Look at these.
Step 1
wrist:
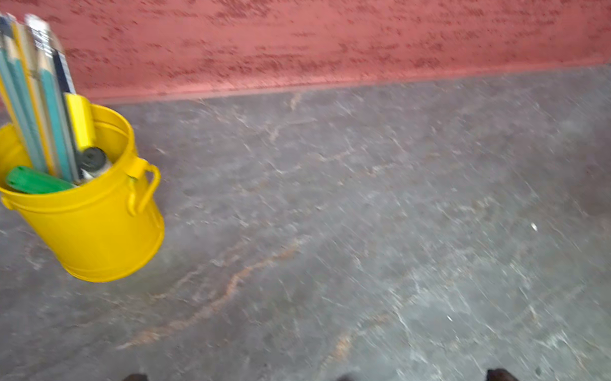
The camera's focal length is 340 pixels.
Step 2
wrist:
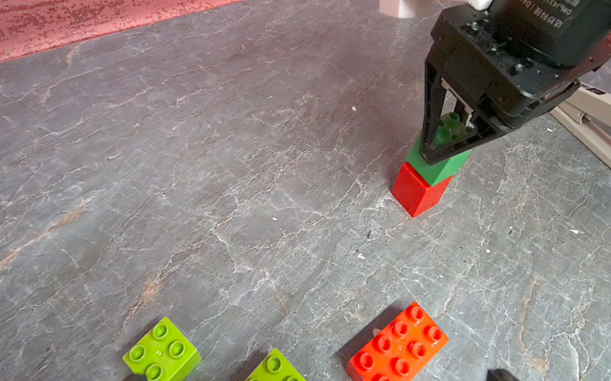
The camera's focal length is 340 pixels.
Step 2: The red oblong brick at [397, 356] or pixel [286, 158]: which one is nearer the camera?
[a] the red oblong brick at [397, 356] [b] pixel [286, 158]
a
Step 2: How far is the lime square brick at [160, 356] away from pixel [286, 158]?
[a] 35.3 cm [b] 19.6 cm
b
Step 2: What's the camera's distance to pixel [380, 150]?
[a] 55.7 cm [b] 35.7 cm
b
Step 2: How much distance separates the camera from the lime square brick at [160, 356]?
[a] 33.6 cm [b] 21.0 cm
b
